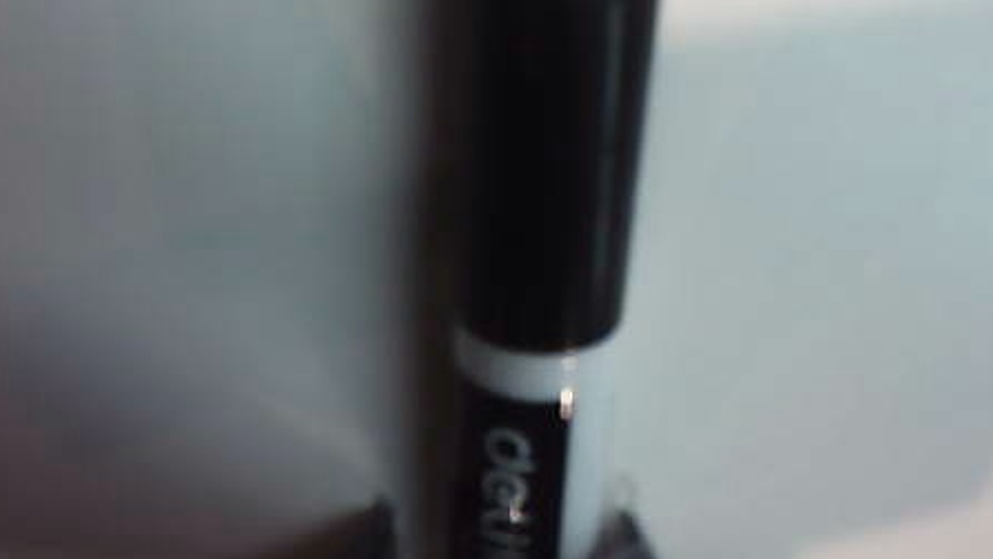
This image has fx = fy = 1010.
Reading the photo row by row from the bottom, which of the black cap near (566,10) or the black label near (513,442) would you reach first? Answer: The black label
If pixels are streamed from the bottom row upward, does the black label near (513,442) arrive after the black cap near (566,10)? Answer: No
